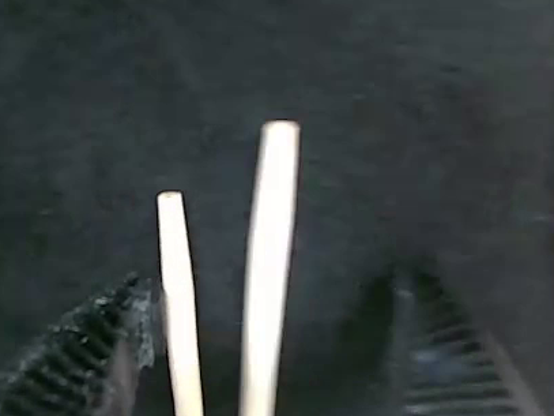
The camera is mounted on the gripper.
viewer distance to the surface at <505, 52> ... 3.9 inches
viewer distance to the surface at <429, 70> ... 3.9 inches
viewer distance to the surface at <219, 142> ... 4.0 inches
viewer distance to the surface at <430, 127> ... 4.1 inches
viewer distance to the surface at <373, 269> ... 4.6 inches
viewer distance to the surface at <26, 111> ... 3.7 inches
